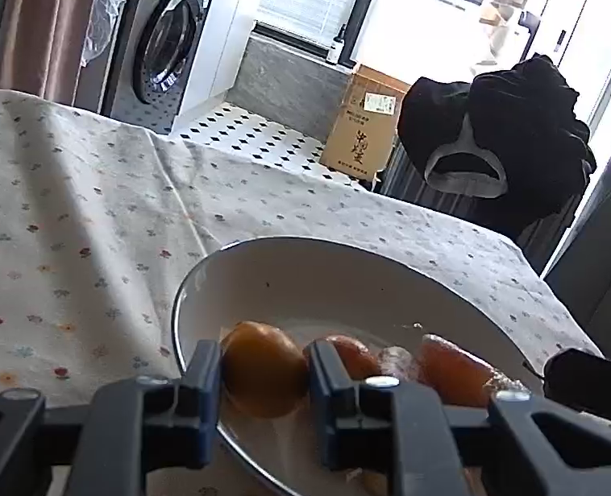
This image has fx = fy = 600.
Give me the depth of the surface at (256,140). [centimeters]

approximately 249.9 cm

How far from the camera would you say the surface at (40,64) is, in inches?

approximately 43.4 in

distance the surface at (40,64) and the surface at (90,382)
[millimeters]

approximately 1057 mm

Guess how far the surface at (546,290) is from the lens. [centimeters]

approximately 50.3 cm

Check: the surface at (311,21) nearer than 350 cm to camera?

yep

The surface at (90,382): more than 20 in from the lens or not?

nope

